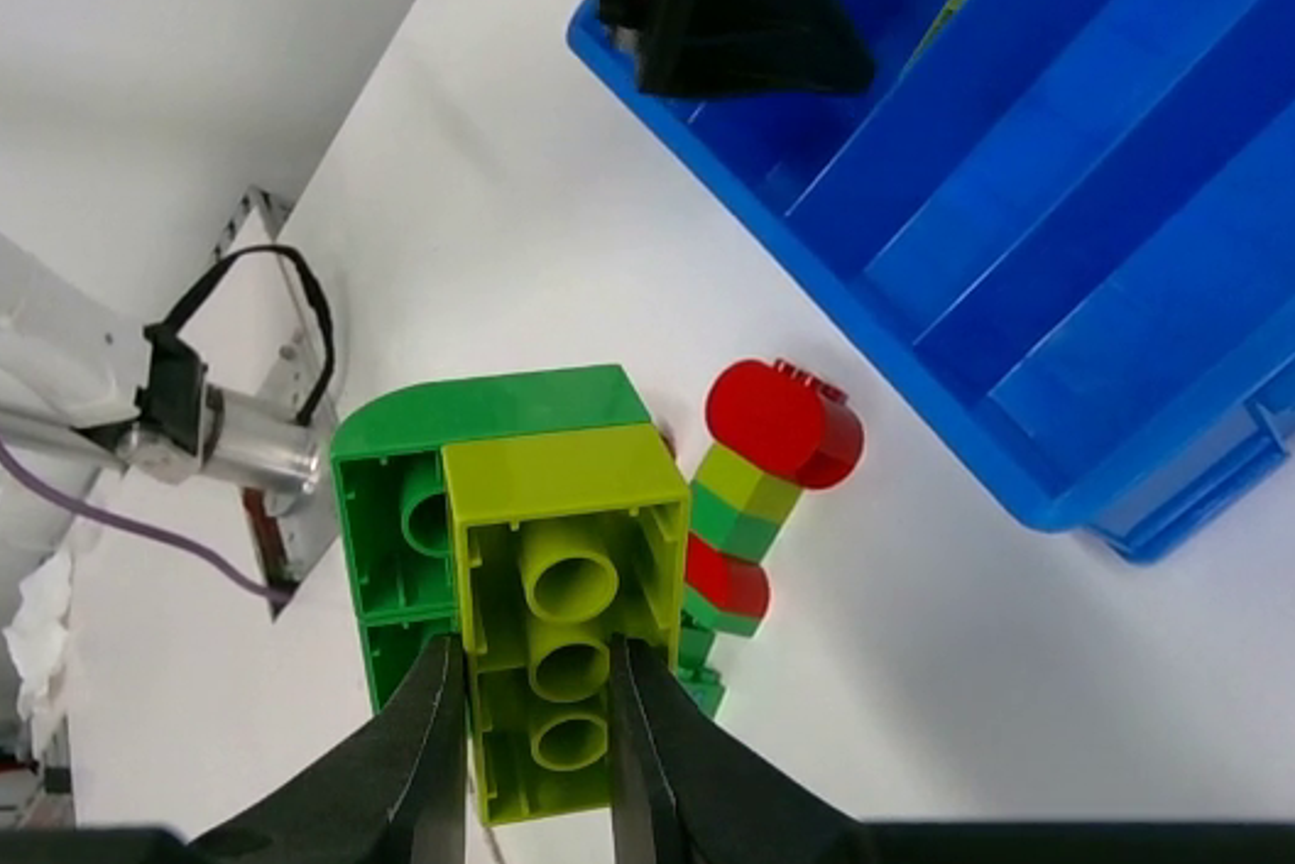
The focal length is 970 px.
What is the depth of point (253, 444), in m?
0.678
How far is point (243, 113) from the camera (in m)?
0.874
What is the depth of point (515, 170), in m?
0.616
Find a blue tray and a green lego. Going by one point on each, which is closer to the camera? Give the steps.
Blue tray: at (1061, 226), depth ~ 30.3 cm
Green lego: at (571, 520), depth ~ 13.2 cm
Comparison: 13.2 < 30.3
Closer: green lego
